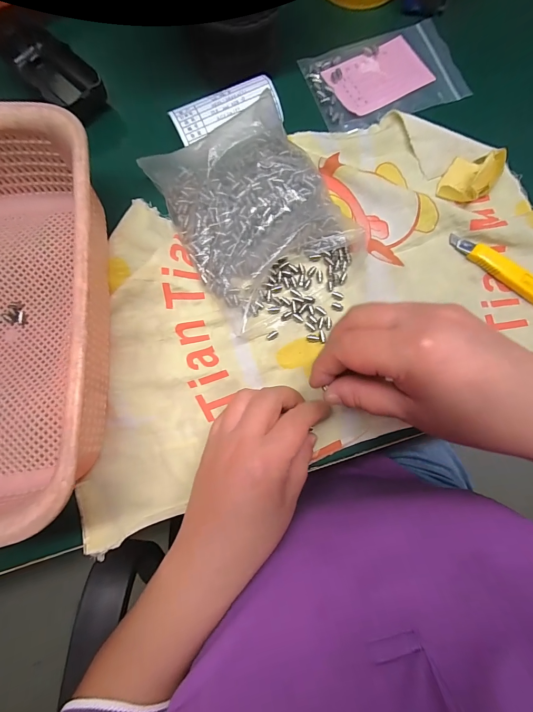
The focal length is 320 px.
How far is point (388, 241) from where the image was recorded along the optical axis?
0.960 ft

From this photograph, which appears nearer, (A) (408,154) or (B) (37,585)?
(A) (408,154)

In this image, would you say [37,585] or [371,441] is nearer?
[371,441]

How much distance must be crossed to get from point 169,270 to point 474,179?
0.283m

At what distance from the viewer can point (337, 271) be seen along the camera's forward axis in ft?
0.929

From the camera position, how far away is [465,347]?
0.485ft

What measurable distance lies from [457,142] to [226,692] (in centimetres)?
44.9

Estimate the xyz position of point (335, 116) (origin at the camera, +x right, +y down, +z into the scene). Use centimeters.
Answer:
(6.9, -23.8, 31.7)

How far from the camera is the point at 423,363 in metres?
0.150

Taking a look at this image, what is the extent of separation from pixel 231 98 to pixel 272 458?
1.088 feet

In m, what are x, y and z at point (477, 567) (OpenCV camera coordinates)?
(0.125, 0.124, 0.188)

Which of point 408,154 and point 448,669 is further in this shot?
point 408,154

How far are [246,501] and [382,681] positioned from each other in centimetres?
10.3

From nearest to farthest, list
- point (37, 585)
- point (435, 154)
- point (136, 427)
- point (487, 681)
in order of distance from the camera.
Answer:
point (487, 681) < point (136, 427) < point (435, 154) < point (37, 585)

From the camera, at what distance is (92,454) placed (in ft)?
0.743

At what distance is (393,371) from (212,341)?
16.0 cm

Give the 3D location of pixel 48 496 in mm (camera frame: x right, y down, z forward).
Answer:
(-117, 75, 171)

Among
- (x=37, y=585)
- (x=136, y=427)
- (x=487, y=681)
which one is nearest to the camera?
(x=487, y=681)

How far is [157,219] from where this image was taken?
0.953ft

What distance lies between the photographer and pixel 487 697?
0.141 m

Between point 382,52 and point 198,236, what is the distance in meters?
0.292

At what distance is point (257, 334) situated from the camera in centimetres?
27.5

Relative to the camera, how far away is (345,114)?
319mm
